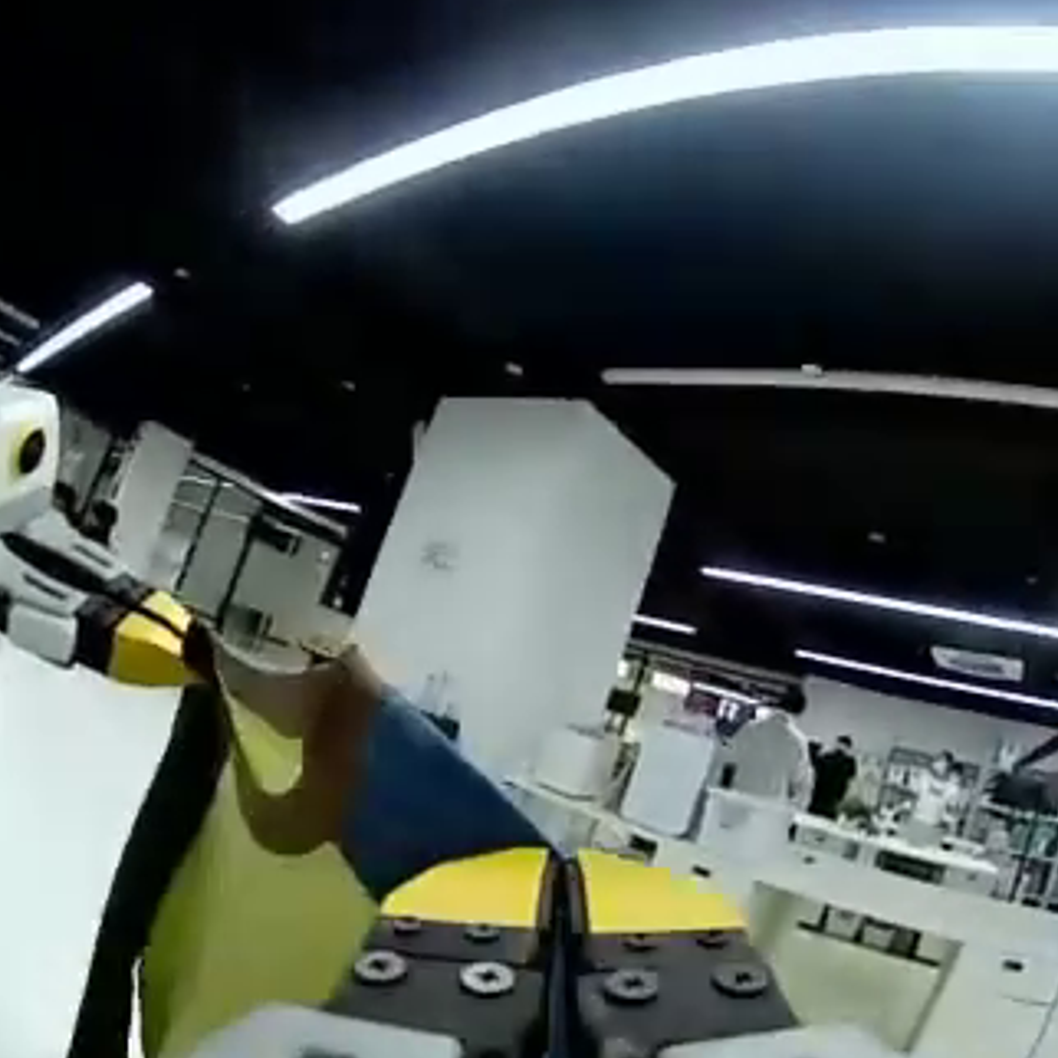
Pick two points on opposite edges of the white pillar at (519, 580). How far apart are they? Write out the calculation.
Physical span ≈ 136.0 cm
Edges: (386, 538), (630, 616)
Span in the image = √((630 - 386)² + (616 - 538)²) = 256 px
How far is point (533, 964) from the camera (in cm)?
7.4
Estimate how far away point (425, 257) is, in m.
2.922
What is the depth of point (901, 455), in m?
3.119
